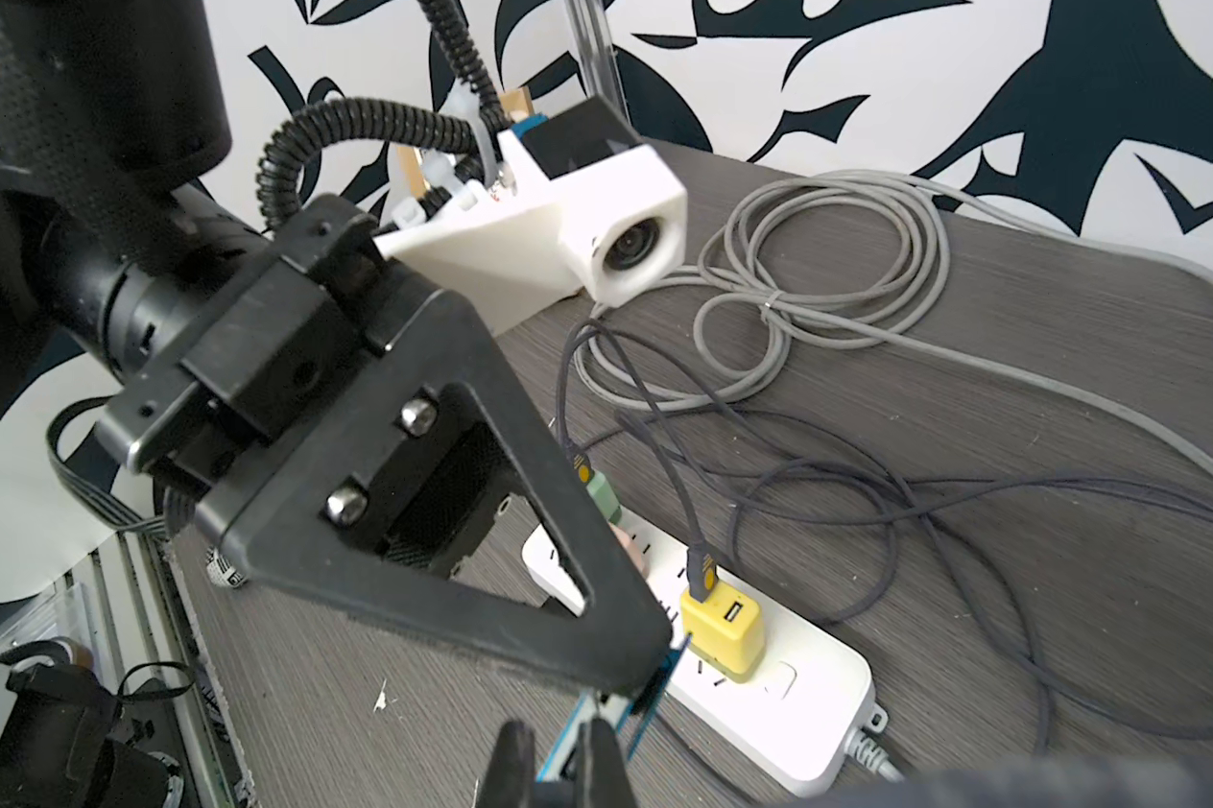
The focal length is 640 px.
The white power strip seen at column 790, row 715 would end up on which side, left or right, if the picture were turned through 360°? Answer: right
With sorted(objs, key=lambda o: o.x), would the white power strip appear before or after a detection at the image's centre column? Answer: after
